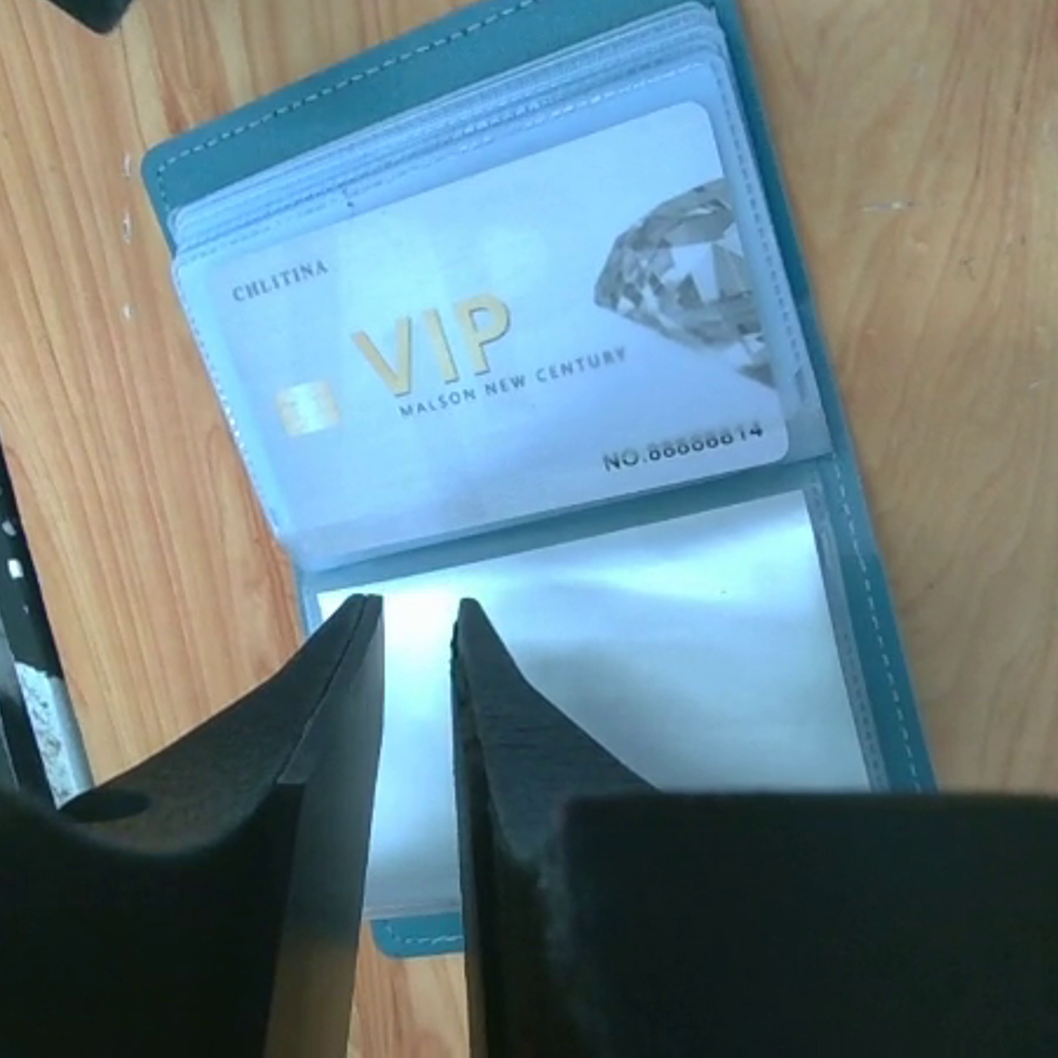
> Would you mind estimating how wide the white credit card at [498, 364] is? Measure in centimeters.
5.4 centimeters
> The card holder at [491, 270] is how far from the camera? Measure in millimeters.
155 millimeters
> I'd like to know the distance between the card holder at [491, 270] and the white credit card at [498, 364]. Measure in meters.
0.015 meters
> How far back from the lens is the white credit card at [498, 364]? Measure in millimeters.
160 millimeters
